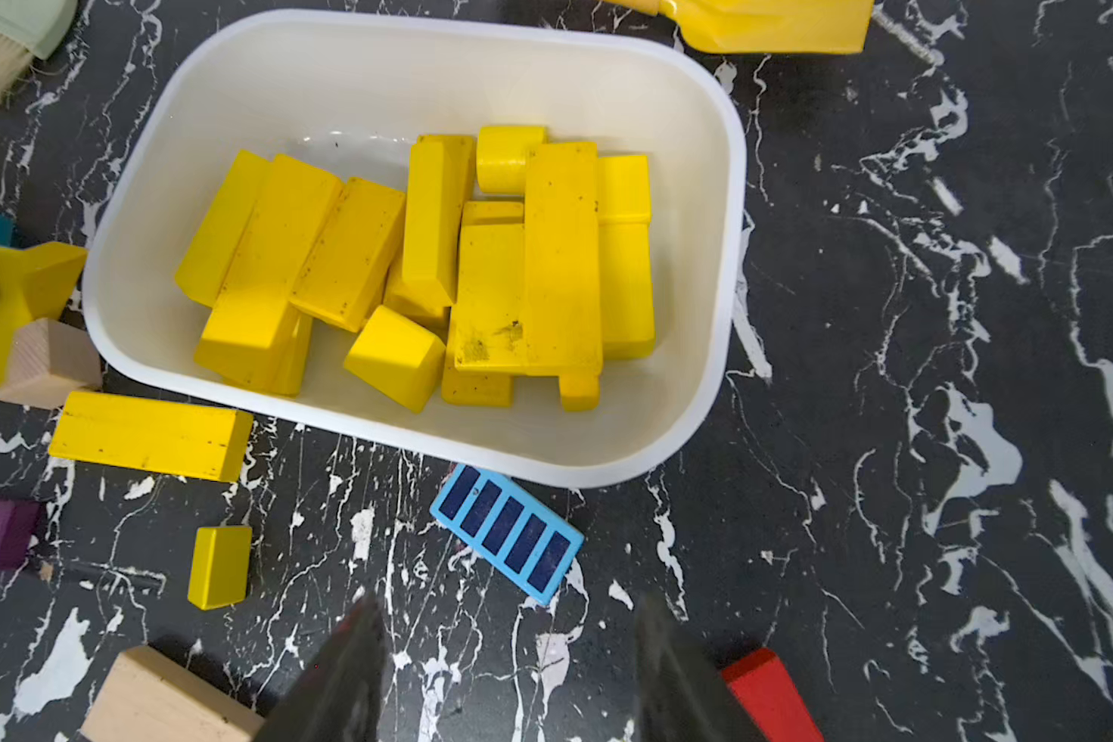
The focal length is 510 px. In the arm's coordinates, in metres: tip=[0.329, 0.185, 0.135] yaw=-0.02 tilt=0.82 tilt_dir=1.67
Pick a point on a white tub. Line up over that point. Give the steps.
White tub: pixel (317, 87)
Where the gripper would land: (547, 575)
Offset right in the picture ~ -0.110 m
Offset up in the picture ~ 0.208 m
Picture right, in the arm's axes = (cos(yaw), sin(yaw)) = (cos(-0.02), sin(-0.02)) = (1.000, -0.020)
Picture up, in the arm's axes = (-sin(yaw), cos(yaw)) = (0.020, 1.000)
Move = offset right * picture right + offset up * picture up = -0.110 * (1.000, -0.020) + 0.208 * (0.020, 1.000) = (-0.106, 0.210) m
Goal = tip + move = (0.329, 0.185) + (-0.106, 0.210) = (0.223, 0.395) m
Length of the move = sqrt((-0.106)**2 + 0.210**2) = 0.235 m
Lined up before the move (within 0.02 m)? 0.235 >= 0.02, so no
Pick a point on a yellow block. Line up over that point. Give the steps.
Yellow block: pixel (141, 433)
Where the gripper would land: (547, 575)
Offset right in the picture ~ -0.185 m
Offset up in the picture ~ 0.051 m
Picture right, in the arm's axes = (cos(yaw), sin(yaw)) = (cos(-0.02), sin(-0.02)) = (1.000, -0.020)
Picture up, in the arm's axes = (-sin(yaw), cos(yaw)) = (0.020, 1.000)
Move = offset right * picture right + offset up * picture up = -0.185 * (1.000, -0.020) + 0.051 * (0.020, 1.000) = (-0.184, 0.055) m
Goal = tip + move = (0.329, 0.185) + (-0.184, 0.055) = (0.145, 0.240) m
Length of the move = sqrt((-0.184)**2 + 0.055**2) = 0.192 m
Lined up before the move (within 0.02 m)? 0.192 >= 0.02, so no
